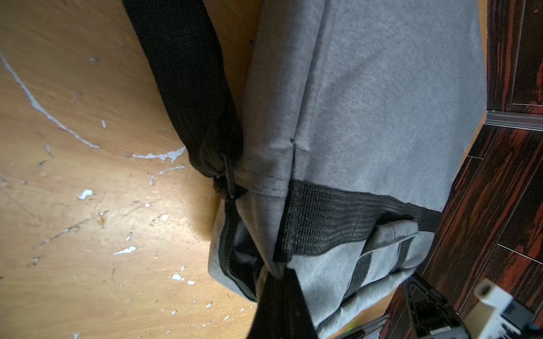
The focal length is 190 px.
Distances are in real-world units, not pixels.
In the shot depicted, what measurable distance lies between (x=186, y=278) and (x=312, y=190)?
0.483ft

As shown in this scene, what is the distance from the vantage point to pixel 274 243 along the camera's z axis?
0.093 metres

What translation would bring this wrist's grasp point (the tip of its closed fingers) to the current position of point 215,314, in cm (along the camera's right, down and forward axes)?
(-6.4, 9.8, 11.2)

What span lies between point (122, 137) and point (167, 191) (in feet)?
0.143

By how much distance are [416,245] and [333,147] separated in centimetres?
26.2

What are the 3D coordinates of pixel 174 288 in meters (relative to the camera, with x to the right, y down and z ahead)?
(-0.088, 0.099, 0.168)

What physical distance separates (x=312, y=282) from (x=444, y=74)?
187mm

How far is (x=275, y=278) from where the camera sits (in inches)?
3.32

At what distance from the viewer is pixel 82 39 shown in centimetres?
9.3

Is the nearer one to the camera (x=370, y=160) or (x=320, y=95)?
(x=320, y=95)

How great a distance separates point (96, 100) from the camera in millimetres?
102

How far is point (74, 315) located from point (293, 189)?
17.4 cm

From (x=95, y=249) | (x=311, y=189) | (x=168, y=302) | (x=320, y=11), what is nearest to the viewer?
(x=320, y=11)

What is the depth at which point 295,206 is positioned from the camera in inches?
3.74

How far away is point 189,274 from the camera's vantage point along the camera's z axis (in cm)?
17.1

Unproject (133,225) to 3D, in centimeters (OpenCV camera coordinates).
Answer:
(-9.8, 3.7, 13.2)

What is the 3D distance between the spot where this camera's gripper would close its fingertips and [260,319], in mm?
29

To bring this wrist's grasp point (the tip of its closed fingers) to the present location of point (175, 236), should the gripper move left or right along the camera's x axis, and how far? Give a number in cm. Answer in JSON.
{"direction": "left", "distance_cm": 7.9}

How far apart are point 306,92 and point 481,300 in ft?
1.264

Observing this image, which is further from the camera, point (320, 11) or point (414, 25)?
point (414, 25)

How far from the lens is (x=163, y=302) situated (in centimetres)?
16.6

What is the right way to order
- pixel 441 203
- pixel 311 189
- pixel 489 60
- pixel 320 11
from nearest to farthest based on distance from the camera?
pixel 320 11
pixel 311 189
pixel 441 203
pixel 489 60

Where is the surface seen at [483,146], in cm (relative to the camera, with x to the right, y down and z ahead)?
(73.7, -7.6, 66.4)

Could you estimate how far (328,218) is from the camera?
0.109 meters

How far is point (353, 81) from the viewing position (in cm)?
9.0

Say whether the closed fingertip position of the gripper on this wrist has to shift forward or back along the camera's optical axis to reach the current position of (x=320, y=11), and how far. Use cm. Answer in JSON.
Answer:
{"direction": "back", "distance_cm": 2.0}
